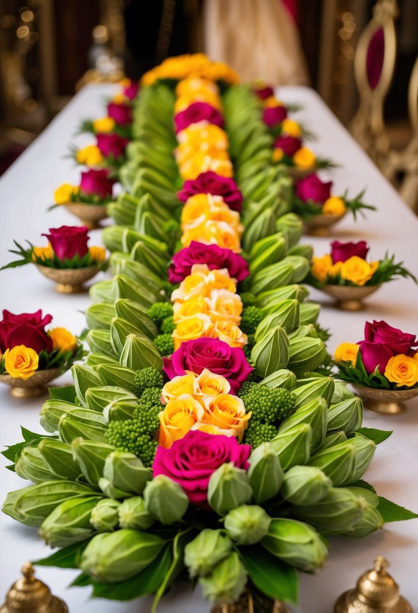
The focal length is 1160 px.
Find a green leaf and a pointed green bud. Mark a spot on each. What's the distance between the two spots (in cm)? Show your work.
Green leaf: pixel (270, 574), depth ~ 99.0 cm
Pointed green bud: pixel (119, 555), depth ~ 97.8 cm
Gap across the image ~ 12.9 cm
Depth gap = 99.0 - 97.8 = 1.2 cm
Straight-line distance = sqrt(gap across the image**2 + depth gap**2) = sqrt(12.9**2 + 1.2**2) = 13.0 cm
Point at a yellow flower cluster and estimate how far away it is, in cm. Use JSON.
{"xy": [191, 69], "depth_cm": 337.8}
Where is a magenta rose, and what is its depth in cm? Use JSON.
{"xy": [199, 462], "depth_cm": 102.8}
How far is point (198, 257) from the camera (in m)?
1.472
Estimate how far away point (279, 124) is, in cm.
277.3
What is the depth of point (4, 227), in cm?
205.4
